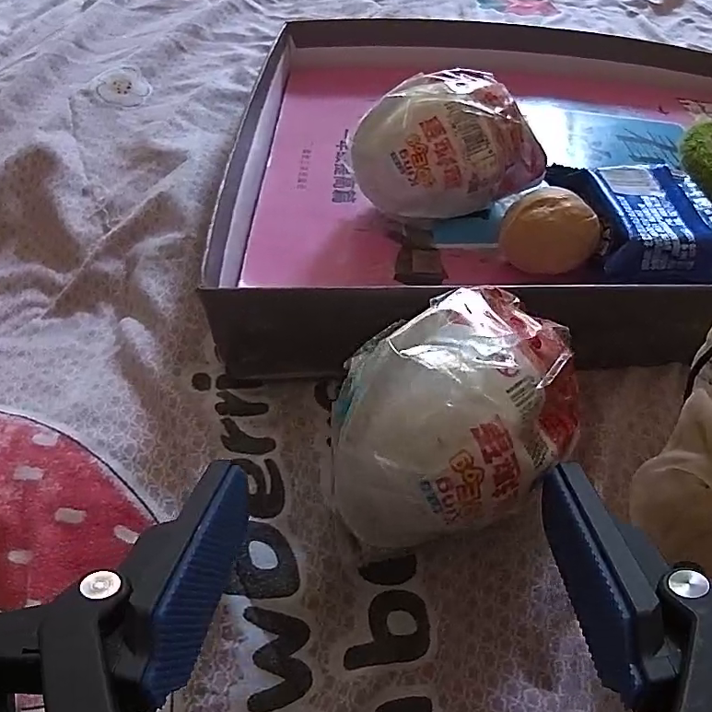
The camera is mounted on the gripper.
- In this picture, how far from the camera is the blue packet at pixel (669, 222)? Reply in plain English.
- I'd say 0.181 metres.
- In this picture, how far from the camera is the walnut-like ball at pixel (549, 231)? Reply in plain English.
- I'd say 0.178 metres.
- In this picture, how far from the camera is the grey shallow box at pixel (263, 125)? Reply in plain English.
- I'd say 0.240 metres.
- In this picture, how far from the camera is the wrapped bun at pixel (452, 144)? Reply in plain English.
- I'd say 0.185 metres.
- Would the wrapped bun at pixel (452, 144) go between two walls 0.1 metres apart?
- yes
